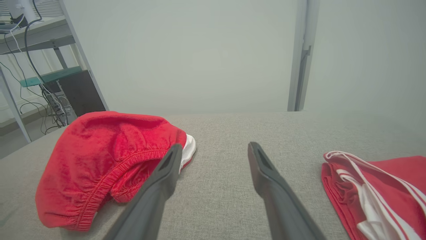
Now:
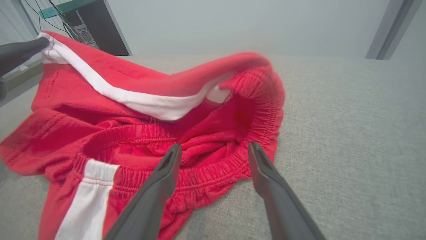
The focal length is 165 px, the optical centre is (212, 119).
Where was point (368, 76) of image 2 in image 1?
[272, 121]
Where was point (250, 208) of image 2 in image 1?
[209, 189]
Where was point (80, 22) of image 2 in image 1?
[59, 90]
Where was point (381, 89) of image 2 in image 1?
[277, 127]
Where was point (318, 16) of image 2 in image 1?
[251, 86]
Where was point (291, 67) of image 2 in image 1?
[232, 119]
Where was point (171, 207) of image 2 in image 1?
hidden
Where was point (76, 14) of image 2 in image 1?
[56, 83]
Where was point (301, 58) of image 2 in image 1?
[238, 113]
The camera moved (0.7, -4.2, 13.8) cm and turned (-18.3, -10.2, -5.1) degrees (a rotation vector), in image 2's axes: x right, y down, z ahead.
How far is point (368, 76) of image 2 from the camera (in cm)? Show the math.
In image 1: (272, 121)
Lens distortion: too large to triangulate
Depth by eye ≈ 21.6 cm
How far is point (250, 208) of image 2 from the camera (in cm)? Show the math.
In image 1: (209, 189)
Lens distortion: small
Corrected for the turn = (209, 189) rotated by (18.3, 10.2, 5.1) degrees = (234, 134)
Disparity in y = 134 - 208 = -74 px
Pixels from centre = 134 - 119 = 15 px
Depth = (focal length × move down - pixels from centre × move ahead) / disparity = (165 × (-4.2) - 15 × 13.8) / (-74) = (-693 - 207) / (-74) = -900 / (-74) = 12.2 cm
